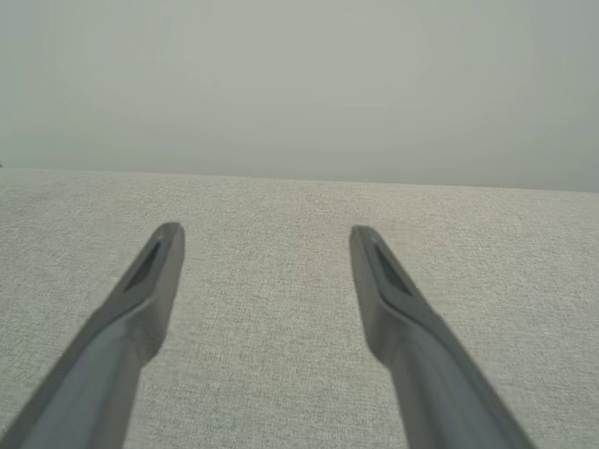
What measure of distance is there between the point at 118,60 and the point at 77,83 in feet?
0.31

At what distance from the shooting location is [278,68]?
0.59 meters

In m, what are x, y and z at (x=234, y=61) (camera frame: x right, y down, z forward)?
(-0.095, -0.239, 0.597)

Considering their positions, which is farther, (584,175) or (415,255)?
(584,175)

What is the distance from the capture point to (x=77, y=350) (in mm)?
70

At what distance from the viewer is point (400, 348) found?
8.2 cm

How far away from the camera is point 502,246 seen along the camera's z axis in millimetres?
369

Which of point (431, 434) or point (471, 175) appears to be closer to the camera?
point (431, 434)

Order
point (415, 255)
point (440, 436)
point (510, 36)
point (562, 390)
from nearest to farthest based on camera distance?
point (440, 436), point (562, 390), point (415, 255), point (510, 36)

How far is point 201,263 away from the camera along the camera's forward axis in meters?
0.33

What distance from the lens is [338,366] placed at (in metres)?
0.26

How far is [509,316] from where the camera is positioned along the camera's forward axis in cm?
30.1

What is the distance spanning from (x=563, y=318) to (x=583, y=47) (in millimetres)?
402

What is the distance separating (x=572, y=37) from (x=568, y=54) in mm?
19

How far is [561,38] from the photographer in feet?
1.74

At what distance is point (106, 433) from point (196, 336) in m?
0.22

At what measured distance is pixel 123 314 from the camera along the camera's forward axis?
79 mm

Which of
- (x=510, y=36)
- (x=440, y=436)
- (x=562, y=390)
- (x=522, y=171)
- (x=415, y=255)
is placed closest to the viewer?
(x=440, y=436)

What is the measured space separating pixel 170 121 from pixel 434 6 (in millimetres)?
421

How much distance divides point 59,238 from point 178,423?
215 mm

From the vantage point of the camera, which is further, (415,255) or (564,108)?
(564,108)

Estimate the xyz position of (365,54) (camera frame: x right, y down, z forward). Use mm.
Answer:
(88, -231, 570)

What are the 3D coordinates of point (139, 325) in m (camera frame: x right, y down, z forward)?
(-0.031, 0.020, 0.080)
